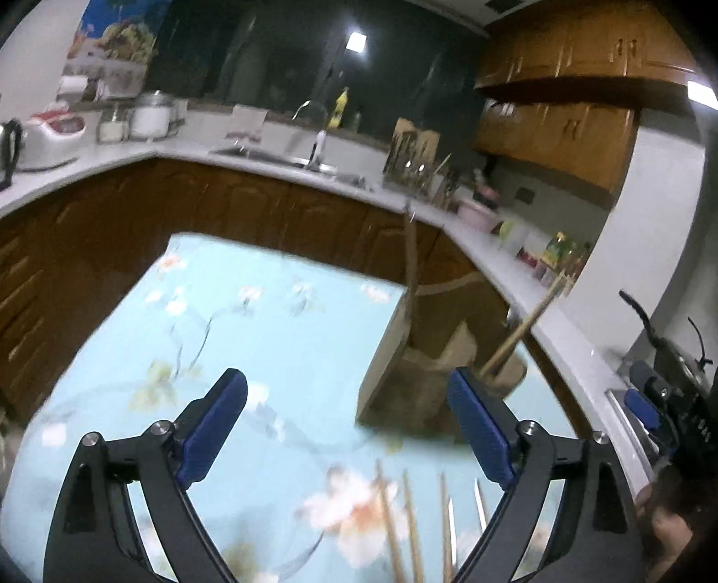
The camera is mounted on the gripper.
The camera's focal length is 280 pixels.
- Tell me if the spot at pixel <216, 362> is farther away than the spot at pixel <293, 343>.
Options: No | Yes
- No
- If you measured from the camera, would the spot at pixel <195, 353> or the floral cloth located at <267, 332> be closer?
Options: the spot at pixel <195, 353> | the floral cloth located at <267, 332>
- the spot at pixel <195, 353>
- Estimate the real-world distance between the floral cloth located at <267, 332> and the spot at pixel <293, 343>.
Options: 3.9 cm | 5.9 cm
- 3.9 cm
- Give me the range from the camera to the spot at pixel <359, 183>.
Options: 138.9 cm | 63.2 cm
- 138.9 cm
- Tell me the depth offset from the spot at pixel <146, 368> to the spot at pixel <543, 188>.
Options: 56.1 cm | 104.2 cm
- 104.2 cm
- The spot at pixel <312, 185> is how far from the camera?
Options: 70.1 cm | 112.3 cm
- 112.3 cm
